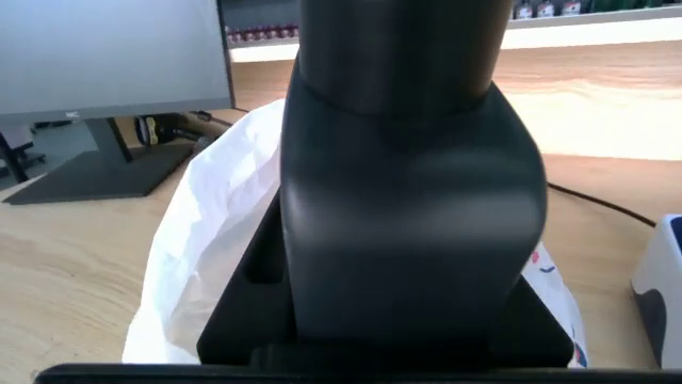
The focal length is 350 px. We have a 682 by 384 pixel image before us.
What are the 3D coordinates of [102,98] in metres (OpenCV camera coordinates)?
(-0.347, -0.134, 0.499)

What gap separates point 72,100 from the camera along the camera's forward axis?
509 millimetres

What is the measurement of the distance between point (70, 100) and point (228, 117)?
22.5cm

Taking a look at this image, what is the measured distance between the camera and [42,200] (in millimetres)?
529

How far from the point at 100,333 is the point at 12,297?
132 mm

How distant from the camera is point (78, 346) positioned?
0.965 feet

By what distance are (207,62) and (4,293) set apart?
34.3cm

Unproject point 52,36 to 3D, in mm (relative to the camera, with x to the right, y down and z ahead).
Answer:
(-412, -220, 489)

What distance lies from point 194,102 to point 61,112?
0.734ft

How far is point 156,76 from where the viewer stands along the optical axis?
477 millimetres

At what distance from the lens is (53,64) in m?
0.50

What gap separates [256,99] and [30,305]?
0.38 meters

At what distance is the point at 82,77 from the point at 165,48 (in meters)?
0.14

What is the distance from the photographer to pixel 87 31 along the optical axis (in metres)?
0.48

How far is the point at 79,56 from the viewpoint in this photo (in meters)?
0.49

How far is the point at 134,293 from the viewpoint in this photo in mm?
349

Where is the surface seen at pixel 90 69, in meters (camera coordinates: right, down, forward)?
(-0.361, -0.174, 0.493)

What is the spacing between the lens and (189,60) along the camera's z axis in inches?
18.32
